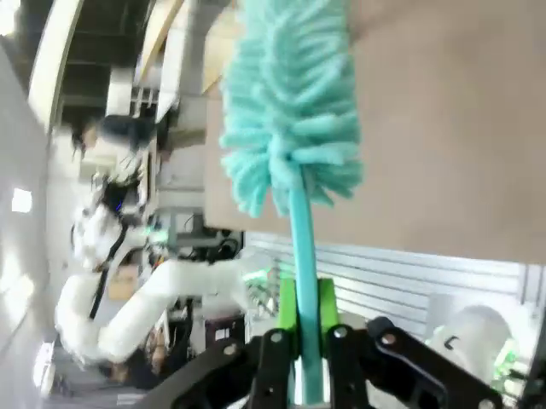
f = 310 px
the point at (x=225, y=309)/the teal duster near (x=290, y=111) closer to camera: The teal duster near (x=290, y=111)
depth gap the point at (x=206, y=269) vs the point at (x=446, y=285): 476mm
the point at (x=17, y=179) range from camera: 3452mm
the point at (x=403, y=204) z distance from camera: 452mm
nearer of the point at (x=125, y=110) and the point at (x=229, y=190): The point at (x=229, y=190)
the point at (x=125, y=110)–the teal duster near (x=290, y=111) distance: 5623mm
